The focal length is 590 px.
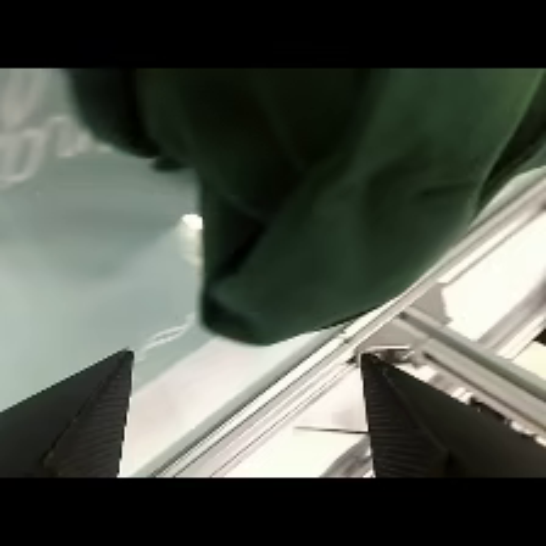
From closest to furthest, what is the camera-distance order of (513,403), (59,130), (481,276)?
(59,130)
(513,403)
(481,276)

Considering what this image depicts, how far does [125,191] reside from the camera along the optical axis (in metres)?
0.230

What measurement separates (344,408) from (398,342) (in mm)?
77

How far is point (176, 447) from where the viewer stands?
0.314 metres

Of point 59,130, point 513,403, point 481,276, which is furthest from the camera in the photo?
point 481,276

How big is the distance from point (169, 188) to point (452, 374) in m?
0.187

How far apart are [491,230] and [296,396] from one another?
184 millimetres

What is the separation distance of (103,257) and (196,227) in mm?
44

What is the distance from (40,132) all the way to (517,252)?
371 millimetres

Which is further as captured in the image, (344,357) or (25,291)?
(344,357)

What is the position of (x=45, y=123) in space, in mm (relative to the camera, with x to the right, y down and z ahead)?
(-72, -55, 200)

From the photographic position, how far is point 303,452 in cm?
38.7

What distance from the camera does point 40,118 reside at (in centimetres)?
19.9

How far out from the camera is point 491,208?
0.400 m

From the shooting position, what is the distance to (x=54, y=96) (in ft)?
0.651

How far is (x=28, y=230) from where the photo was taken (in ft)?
0.696

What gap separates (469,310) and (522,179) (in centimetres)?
10.2

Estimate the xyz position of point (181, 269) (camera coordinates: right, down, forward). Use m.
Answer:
(-0.033, -0.006, 0.264)

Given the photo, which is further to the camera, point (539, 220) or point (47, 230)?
point (539, 220)

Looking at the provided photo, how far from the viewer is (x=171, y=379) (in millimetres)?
289

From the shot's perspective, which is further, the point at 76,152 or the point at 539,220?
the point at 539,220

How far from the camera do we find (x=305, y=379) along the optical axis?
1.150 ft

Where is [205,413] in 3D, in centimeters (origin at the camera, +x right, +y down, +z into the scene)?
(-2.6, 7.1, 31.6)
